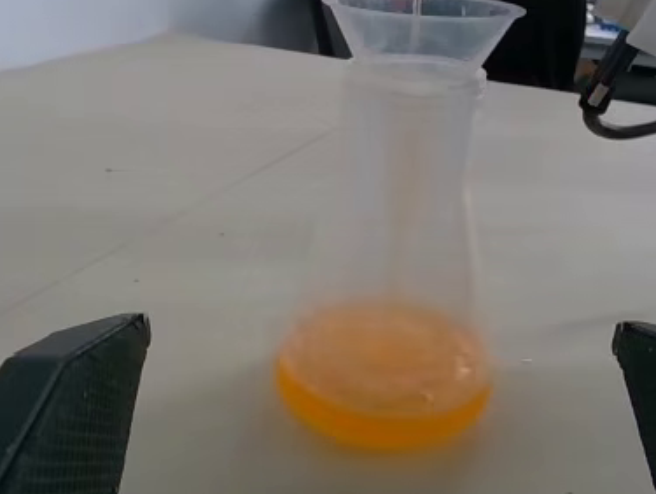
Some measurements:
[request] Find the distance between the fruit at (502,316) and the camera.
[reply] I can't tell, because I don't see any fruit.
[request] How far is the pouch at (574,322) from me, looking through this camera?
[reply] I'd need a view that shows the pouch, and this one doesn't.
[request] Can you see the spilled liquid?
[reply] no
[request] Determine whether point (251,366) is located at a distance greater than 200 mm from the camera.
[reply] yes
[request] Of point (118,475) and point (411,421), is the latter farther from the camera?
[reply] yes
